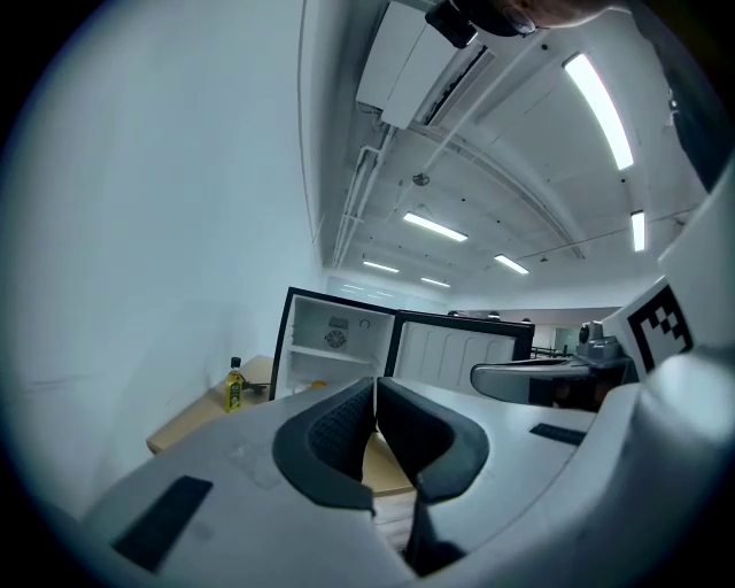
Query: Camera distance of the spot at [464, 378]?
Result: That's 15 in.
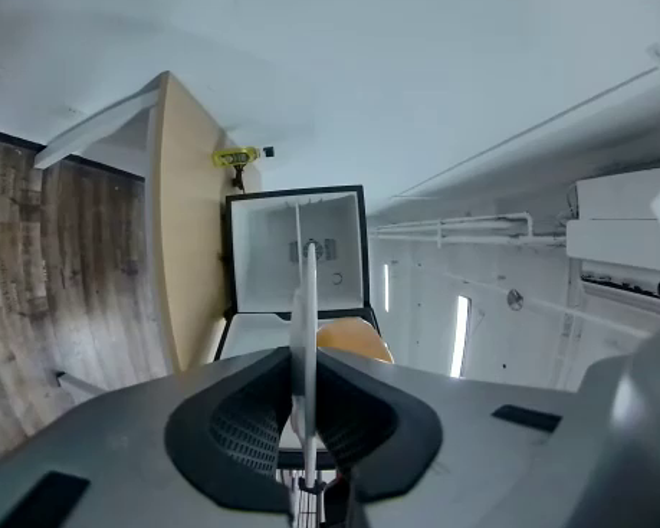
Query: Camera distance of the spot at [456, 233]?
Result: That's 95 in.
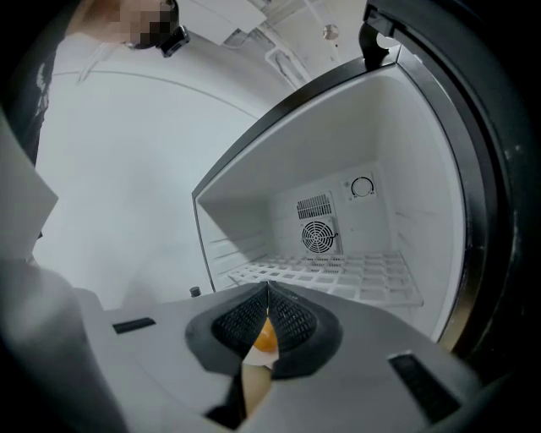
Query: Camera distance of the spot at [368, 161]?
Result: That's 8 in.
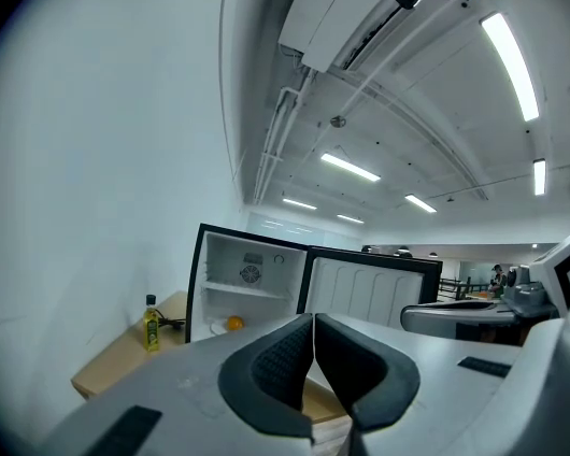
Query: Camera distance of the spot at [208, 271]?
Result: That's 23 in.
